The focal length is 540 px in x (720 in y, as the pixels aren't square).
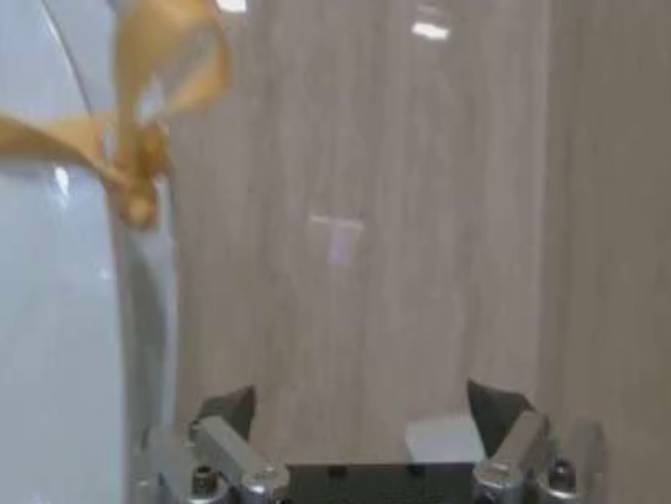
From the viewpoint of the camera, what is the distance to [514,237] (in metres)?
0.58

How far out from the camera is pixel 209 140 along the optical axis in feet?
1.91

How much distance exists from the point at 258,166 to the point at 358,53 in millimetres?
146

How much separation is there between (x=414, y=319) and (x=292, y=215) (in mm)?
155

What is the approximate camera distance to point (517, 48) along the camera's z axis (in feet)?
1.95

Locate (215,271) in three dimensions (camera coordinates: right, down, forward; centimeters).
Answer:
(-12.9, 1.5, 57.9)

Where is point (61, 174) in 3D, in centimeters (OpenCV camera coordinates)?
(-10.8, -2.3, 21.1)

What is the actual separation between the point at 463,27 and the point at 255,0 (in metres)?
0.23

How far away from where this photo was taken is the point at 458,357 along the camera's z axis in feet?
1.88

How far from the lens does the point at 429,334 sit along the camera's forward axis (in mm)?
574

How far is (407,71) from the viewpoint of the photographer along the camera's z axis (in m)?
0.59

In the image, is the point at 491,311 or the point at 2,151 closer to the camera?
the point at 2,151

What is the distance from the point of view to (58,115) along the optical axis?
0.22 metres

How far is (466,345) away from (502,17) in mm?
280

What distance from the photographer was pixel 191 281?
57.7cm

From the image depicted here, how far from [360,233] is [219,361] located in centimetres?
18.3

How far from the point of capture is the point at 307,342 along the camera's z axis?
1.877 feet

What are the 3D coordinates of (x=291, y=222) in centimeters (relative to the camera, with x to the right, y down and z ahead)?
(-4.7, -2.5, 57.8)

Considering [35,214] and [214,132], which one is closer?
[35,214]

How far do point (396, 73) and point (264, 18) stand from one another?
152 millimetres

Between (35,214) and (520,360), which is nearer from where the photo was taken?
(35,214)
